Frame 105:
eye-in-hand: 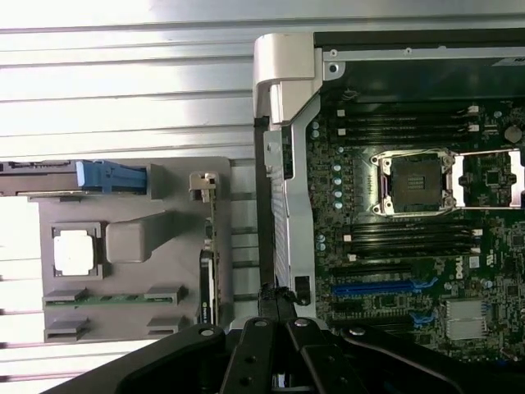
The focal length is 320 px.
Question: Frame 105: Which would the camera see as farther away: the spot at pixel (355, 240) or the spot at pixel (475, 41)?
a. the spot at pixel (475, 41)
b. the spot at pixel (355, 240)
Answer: b

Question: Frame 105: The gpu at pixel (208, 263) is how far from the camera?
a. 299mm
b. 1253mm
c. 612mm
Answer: a

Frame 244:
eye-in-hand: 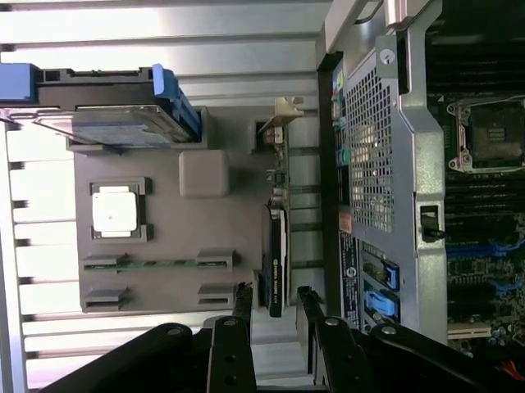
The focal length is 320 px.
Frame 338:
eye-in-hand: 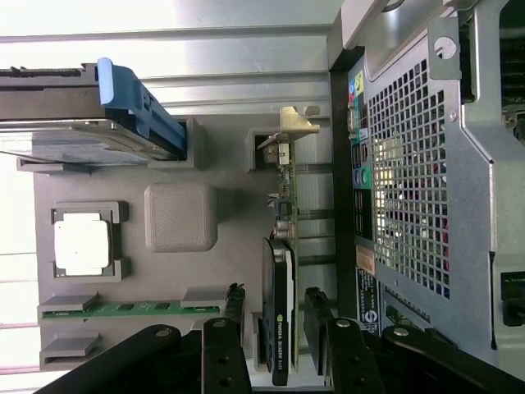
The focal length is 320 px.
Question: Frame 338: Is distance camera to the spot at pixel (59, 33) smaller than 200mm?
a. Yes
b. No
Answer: b

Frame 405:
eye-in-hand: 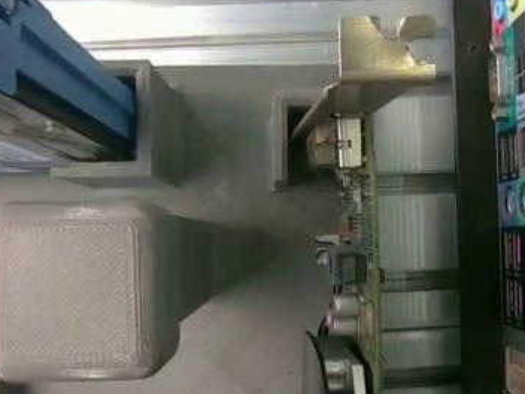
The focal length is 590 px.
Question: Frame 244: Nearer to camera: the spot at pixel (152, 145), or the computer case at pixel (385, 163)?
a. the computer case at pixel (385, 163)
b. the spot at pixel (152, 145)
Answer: a

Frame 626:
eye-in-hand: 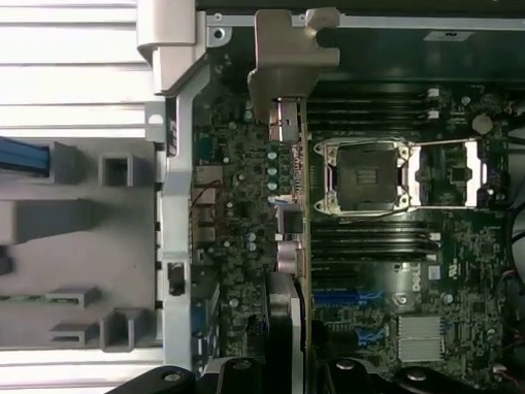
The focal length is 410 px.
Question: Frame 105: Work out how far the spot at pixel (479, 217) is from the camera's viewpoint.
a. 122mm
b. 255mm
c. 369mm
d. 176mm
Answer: c

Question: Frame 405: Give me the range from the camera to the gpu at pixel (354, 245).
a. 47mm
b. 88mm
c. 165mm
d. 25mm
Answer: c

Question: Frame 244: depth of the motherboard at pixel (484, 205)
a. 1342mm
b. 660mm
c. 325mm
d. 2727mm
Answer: c

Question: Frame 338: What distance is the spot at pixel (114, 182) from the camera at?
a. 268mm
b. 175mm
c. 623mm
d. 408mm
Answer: a

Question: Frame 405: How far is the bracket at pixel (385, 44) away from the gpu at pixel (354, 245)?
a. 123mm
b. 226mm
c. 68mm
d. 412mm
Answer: c

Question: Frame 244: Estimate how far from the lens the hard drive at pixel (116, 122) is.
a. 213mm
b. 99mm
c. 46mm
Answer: a

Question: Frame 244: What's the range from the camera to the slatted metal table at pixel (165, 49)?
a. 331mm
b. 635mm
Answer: a

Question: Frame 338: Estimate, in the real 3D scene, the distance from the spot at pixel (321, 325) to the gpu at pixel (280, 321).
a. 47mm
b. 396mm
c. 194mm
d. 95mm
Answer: d

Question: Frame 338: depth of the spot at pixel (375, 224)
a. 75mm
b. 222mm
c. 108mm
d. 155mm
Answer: b

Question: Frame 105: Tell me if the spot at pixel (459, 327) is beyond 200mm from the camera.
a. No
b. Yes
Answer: b

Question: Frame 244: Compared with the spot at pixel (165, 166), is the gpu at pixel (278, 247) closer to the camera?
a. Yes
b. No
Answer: a

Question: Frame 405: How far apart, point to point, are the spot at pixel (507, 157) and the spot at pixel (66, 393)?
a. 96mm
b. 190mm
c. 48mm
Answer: b

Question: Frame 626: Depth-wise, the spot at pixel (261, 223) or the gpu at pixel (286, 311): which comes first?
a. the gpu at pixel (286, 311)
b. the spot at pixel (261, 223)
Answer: a

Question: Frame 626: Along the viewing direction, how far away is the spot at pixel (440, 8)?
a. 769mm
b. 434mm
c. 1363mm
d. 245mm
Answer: d

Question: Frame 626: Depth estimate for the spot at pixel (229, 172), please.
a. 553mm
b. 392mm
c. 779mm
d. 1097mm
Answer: b

